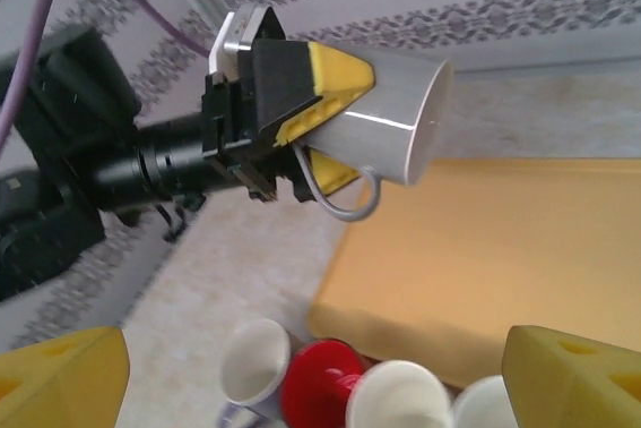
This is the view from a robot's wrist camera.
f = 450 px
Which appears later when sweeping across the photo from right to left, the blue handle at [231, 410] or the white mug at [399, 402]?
The blue handle
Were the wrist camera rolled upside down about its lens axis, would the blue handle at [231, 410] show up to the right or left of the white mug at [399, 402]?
Right
